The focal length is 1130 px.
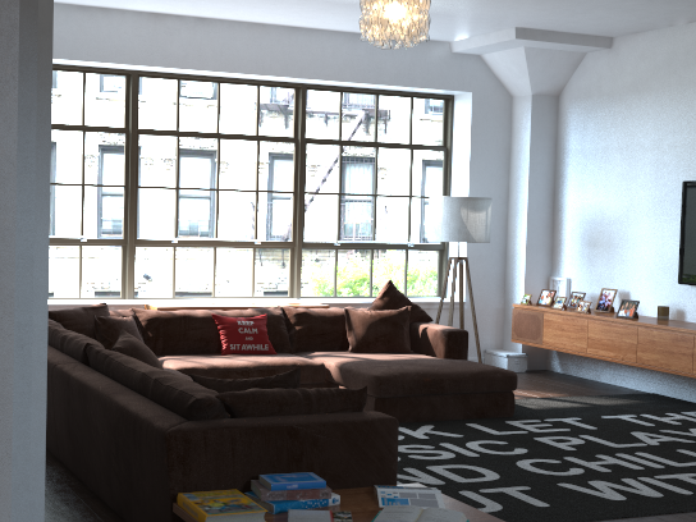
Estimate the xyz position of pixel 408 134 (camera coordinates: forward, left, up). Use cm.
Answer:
(1073, -57, 118)

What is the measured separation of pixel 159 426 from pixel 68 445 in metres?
1.57

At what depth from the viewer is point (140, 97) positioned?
9514mm

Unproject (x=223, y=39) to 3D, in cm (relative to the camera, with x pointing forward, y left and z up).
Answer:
(944, 104, 185)

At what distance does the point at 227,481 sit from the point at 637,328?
17.5ft

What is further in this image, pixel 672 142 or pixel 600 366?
pixel 600 366

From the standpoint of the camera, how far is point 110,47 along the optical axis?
29.5 feet

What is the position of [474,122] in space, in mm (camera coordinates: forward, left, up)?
(10610, -1160, 1284)

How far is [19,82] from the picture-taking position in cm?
334

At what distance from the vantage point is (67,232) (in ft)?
30.4

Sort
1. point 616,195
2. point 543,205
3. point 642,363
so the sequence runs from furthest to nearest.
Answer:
point 543,205
point 616,195
point 642,363

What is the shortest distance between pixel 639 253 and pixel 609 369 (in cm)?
106

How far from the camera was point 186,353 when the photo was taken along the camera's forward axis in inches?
327

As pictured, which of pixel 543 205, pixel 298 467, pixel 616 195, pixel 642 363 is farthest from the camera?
pixel 543 205

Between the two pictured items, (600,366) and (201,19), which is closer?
(201,19)

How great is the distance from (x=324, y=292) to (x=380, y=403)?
9.62ft

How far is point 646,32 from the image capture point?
31.6 feet

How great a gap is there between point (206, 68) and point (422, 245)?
2.77 metres

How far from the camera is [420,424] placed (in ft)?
25.2

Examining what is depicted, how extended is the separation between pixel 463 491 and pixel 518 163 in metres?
5.38

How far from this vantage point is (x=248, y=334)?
331 inches

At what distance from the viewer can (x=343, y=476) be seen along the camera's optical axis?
4.70 meters

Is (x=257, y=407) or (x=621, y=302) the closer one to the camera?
(x=257, y=407)
